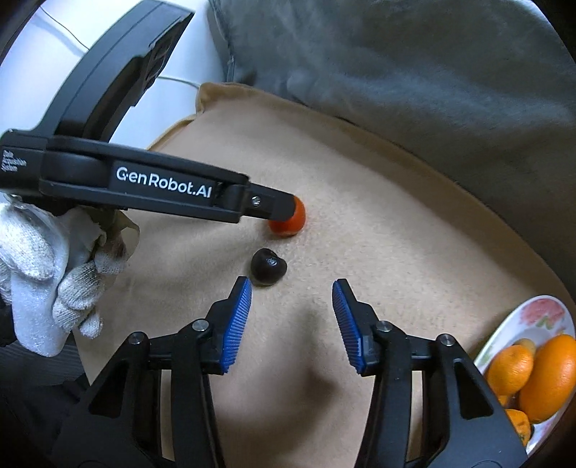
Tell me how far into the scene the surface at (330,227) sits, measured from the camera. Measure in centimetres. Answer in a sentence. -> The distance from the camera to the surface at (330,227) is 18.2 centimeters.
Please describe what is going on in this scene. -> A black power tool reaches in from the left over a table, near a gloved hand, with black gripper fingers at the bottom of the view. A small dark round item and a red-orange one lie on the table under the tool. At the lower right, a plate holds several orange and yellow round items, and grey fabric is visible behind the table.
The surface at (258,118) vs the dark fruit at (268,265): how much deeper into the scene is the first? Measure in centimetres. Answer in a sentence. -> The depth gap between the dark fruit at (268,265) and the farther surface at (258,118) is 10.6 centimeters.
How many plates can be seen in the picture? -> One, partly in view
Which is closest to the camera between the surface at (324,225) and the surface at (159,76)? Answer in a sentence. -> The surface at (324,225) and the surface at (159,76) differ in depth, and the closer of them is the surface at (324,225).
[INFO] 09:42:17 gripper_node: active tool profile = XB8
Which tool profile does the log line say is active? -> The active tool profile is XB8.
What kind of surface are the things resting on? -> A light tan, wood-like tabletop
